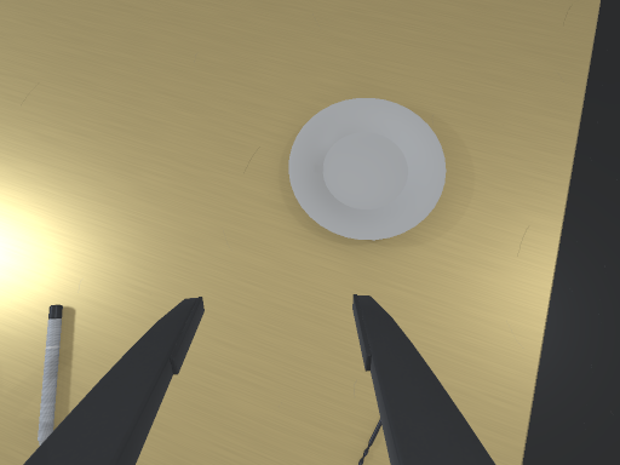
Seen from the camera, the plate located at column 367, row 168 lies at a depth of 34.7cm.
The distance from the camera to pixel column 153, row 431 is 29.7cm.
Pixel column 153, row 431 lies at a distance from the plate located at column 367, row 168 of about 30.1cm.
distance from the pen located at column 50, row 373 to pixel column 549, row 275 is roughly 44.4cm
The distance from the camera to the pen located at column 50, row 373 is 30.5cm.
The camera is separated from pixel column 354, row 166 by 34.9cm.
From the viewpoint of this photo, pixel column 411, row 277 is 32.0cm away.
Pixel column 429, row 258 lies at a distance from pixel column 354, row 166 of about 11.3cm.
